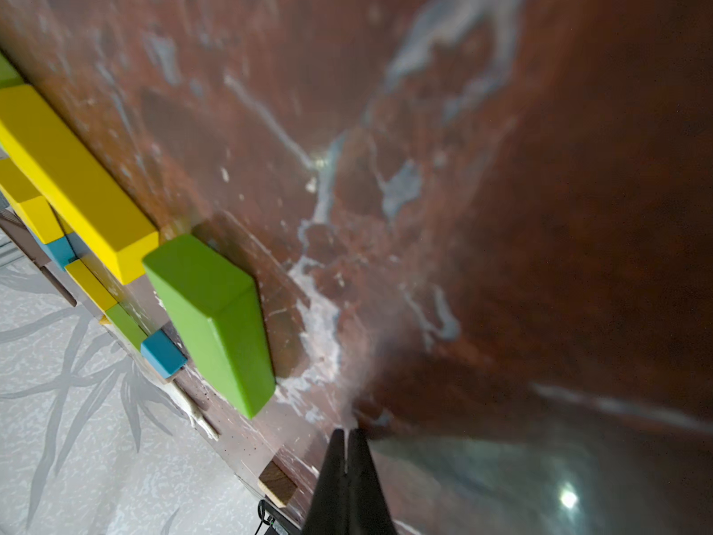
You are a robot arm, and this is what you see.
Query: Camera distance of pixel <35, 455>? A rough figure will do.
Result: Somewhere near 60 centimeters.
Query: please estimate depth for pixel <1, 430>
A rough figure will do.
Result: It's 58 centimeters away.
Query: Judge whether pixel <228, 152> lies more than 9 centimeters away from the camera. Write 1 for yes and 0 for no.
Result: 0
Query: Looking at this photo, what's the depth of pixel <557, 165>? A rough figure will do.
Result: Approximately 3 centimeters.
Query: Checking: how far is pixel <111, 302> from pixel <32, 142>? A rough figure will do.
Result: Somewhere around 23 centimeters.
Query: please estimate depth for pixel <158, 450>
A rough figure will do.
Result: Approximately 71 centimeters.
